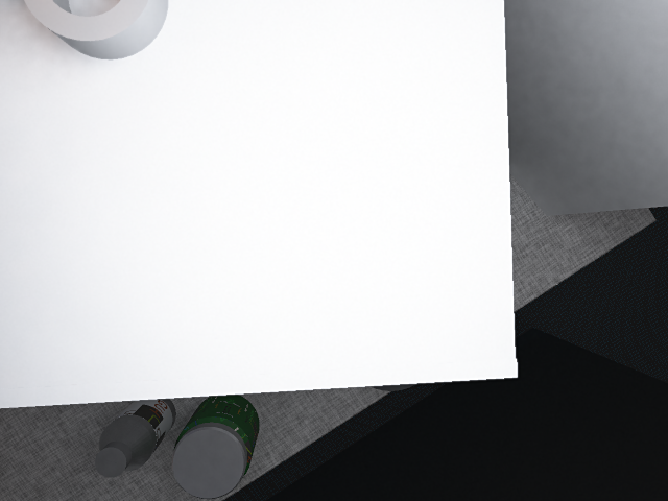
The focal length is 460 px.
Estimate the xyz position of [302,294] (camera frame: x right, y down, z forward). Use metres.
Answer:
(-0.014, 0.019, 0.202)

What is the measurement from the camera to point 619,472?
2.332 feet

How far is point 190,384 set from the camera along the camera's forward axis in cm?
20.0

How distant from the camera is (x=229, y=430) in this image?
476 millimetres

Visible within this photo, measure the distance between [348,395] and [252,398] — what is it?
0.390 feet

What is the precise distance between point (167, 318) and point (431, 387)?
1221 millimetres

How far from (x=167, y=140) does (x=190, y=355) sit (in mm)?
92

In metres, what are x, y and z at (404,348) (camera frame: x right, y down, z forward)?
(0.031, 0.043, 0.205)

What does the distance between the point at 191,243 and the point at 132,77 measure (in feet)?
0.24

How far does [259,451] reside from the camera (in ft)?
1.89

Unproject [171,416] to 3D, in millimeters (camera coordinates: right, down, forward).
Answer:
(-193, 198, 551)

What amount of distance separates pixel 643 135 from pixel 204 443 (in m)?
0.47

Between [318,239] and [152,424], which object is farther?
[152,424]

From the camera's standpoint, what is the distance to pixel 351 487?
110.7 centimetres

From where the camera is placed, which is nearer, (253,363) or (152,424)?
(253,363)

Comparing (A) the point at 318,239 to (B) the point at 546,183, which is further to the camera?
(B) the point at 546,183

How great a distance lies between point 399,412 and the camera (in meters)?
1.31

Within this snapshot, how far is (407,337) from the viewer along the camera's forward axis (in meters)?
0.20

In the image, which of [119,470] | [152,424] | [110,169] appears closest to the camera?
[110,169]

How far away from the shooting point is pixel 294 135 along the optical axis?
0.20 meters

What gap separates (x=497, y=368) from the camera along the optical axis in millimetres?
206

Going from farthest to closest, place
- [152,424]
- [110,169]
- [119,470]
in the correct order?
[152,424]
[119,470]
[110,169]

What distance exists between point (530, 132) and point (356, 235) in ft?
1.14
